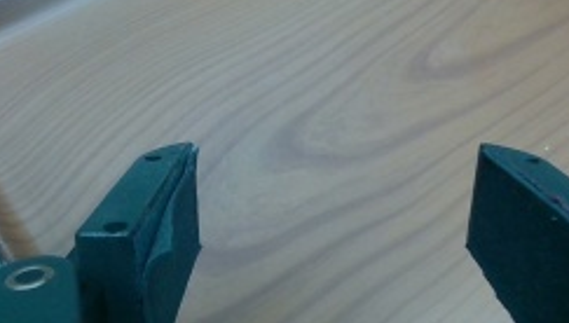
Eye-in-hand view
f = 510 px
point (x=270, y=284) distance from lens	17 centimeters.
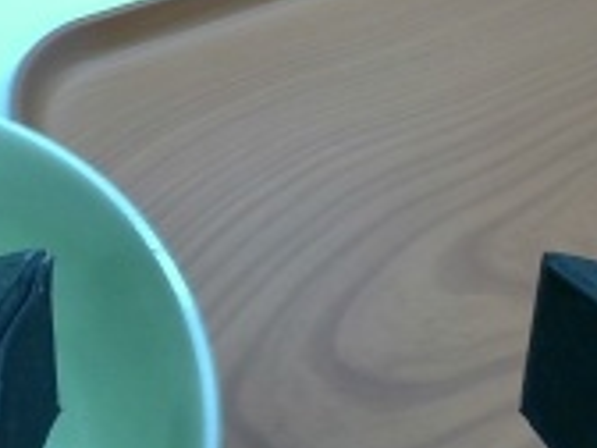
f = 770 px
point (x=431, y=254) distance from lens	23 centimeters.
